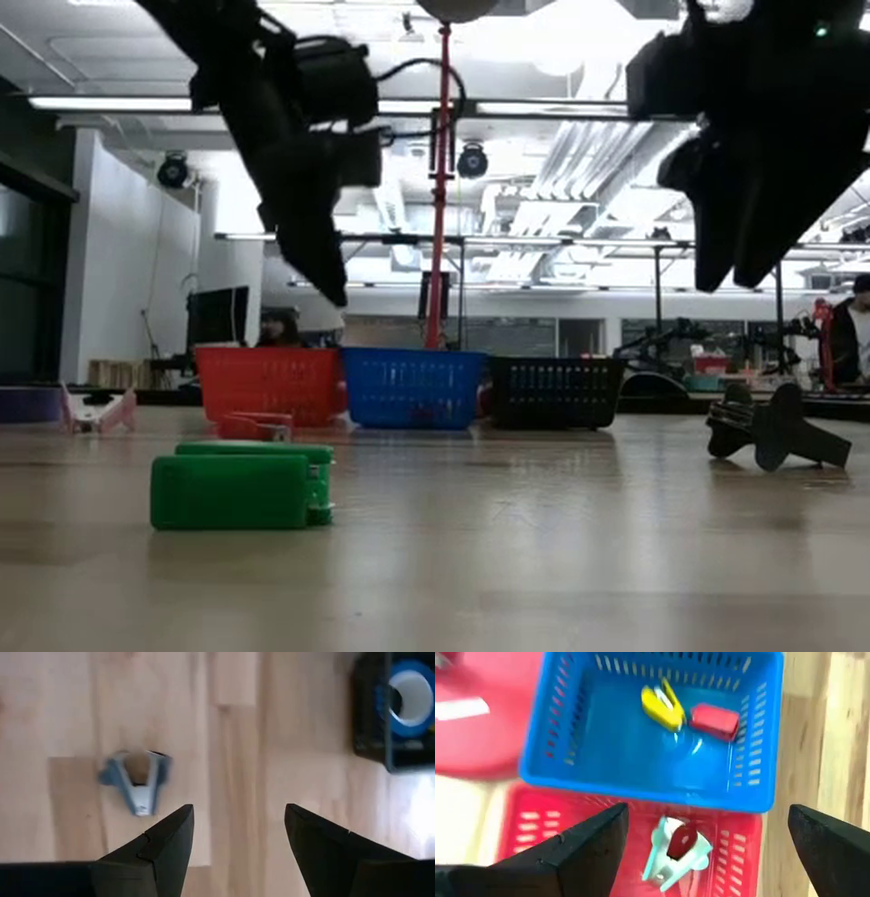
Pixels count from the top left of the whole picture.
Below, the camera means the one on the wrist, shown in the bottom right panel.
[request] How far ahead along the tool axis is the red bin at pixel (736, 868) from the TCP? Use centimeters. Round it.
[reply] 5
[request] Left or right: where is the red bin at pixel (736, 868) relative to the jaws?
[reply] right
